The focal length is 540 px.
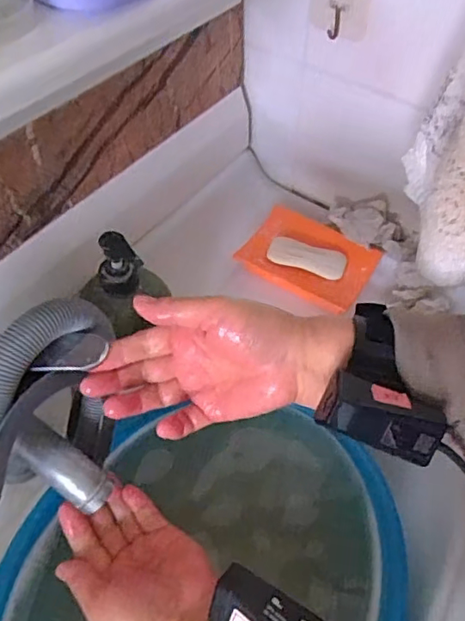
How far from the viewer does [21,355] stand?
0.358 meters

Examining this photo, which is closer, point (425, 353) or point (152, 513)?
point (425, 353)

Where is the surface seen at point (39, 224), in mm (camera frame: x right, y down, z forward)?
(-151, -70, 451)

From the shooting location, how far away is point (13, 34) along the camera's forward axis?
0.931 feet

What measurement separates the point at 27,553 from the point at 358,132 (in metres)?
0.486

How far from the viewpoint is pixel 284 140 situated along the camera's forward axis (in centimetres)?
61.3

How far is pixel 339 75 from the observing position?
52.8 cm

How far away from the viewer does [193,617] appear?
0.343m

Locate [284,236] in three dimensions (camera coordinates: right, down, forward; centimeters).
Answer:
(6.0, -8.4, 60.4)

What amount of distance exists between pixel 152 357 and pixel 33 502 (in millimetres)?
183

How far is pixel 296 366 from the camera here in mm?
330

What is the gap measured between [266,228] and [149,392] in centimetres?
29.6

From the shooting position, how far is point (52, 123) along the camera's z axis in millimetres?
419

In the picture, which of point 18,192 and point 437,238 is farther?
point 18,192

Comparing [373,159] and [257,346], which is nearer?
[257,346]

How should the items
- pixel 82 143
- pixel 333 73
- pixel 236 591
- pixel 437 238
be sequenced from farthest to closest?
pixel 333 73 > pixel 82 143 > pixel 437 238 > pixel 236 591

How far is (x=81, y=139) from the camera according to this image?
1.472ft

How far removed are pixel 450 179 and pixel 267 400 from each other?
0.582 feet

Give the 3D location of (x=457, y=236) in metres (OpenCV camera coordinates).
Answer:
(0.145, -0.048, 0.333)

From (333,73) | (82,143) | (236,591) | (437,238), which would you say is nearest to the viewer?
(236,591)

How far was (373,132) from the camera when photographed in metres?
0.548

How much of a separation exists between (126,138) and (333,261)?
0.802 ft

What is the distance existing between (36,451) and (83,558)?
80 millimetres
